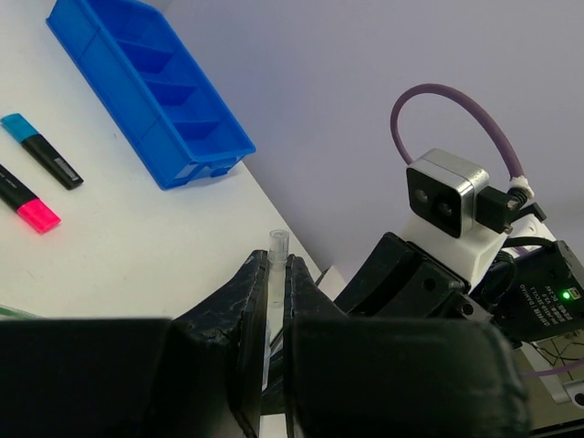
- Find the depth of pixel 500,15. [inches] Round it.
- 23 inches
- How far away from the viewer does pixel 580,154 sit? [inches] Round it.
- 24 inches
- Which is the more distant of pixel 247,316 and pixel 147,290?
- pixel 147,290
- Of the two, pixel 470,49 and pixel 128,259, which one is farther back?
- pixel 470,49
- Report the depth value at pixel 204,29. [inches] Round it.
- 31 inches
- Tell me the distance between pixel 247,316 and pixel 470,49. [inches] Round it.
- 28 inches
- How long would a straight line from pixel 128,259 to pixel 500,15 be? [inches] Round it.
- 27 inches
